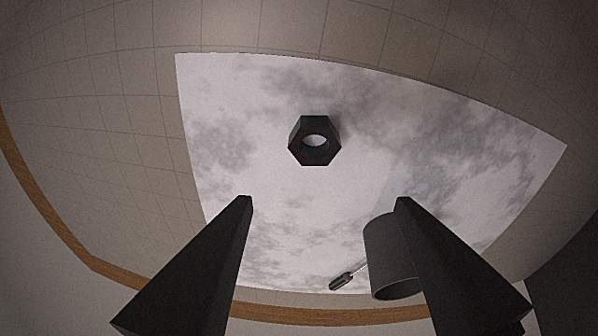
depth reading for the point at (171,182): 250 millimeters.
depth reading for the mug located at (389,260): 220 millimeters.
depth reading for the screwdriver located at (344,278): 360 millimeters.
depth reading for the point at (497,30): 121 millimeters.
depth reading for the nut located at (317,151): 202 millimeters.
depth reading for the point at (405,284): 249 millimeters.
camera depth of the point at (384,87): 169 millimeters.
the point at (384,87) to the screwdriver located at (344,278) dist: 319 millimeters.
